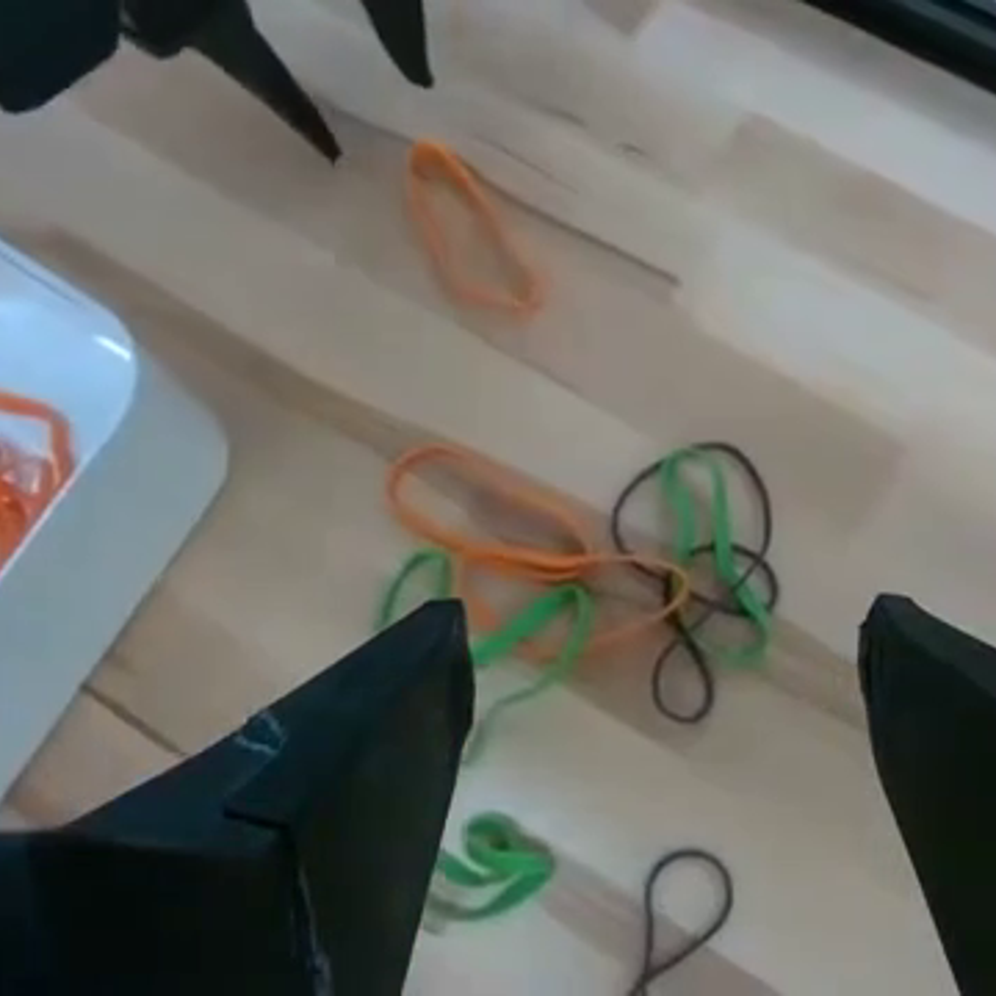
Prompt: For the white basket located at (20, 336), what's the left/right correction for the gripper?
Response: Maybe 22.5 cm to the left.

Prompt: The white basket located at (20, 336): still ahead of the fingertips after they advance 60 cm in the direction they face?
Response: No

